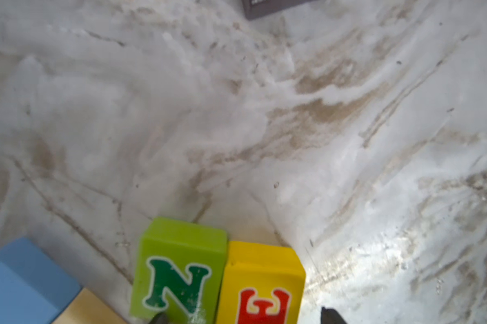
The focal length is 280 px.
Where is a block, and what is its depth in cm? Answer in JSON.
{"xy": [183, 250], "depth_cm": 9.2}
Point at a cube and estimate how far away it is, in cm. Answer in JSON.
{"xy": [19, 290], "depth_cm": 9.4}
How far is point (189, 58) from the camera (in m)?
0.098
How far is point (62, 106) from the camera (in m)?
0.099
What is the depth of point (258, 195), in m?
0.109
